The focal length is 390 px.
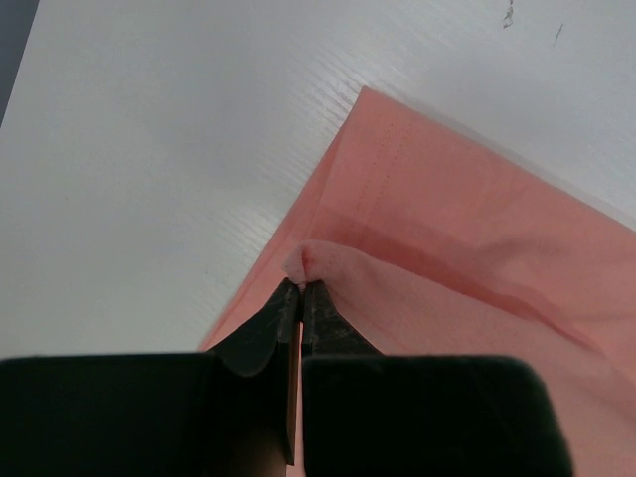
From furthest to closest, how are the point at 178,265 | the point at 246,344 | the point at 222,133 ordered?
the point at 178,265 > the point at 222,133 > the point at 246,344

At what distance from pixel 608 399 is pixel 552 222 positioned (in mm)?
81

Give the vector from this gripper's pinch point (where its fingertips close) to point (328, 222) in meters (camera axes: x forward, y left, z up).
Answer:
(0.023, -0.009, 0.026)

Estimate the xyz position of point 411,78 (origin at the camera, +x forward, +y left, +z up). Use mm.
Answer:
(156, -37, 67)

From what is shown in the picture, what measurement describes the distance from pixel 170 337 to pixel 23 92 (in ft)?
0.48

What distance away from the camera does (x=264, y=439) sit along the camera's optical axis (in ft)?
0.20

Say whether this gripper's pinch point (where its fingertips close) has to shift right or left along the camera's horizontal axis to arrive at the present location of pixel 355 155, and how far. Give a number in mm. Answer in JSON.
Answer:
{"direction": "right", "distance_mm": 20}

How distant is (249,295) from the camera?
19.7 centimetres

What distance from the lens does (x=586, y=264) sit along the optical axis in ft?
0.51

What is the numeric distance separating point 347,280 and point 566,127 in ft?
0.34

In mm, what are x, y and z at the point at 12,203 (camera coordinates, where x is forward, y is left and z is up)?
(216, 174, 23)

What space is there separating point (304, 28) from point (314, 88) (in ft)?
0.08

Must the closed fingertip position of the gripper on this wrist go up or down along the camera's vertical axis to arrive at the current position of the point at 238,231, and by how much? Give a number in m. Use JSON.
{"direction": "up", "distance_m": 0.023}

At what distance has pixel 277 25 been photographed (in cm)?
16.2

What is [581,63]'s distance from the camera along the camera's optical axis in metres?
0.14

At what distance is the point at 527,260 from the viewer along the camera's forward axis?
158mm

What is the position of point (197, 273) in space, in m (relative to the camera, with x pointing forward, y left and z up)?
(0.201, 0.064, -0.015)

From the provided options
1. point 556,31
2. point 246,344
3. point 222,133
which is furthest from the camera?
point 222,133

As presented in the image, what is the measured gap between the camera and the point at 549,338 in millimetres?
162

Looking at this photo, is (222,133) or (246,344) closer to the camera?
(246,344)

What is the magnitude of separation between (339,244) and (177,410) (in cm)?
13.9

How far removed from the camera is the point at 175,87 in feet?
0.58

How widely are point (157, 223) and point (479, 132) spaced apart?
158 millimetres

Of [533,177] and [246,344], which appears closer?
[246,344]

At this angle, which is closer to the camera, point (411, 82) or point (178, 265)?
point (411, 82)

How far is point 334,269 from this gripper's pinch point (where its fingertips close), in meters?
0.01

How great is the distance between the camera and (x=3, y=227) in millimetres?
222
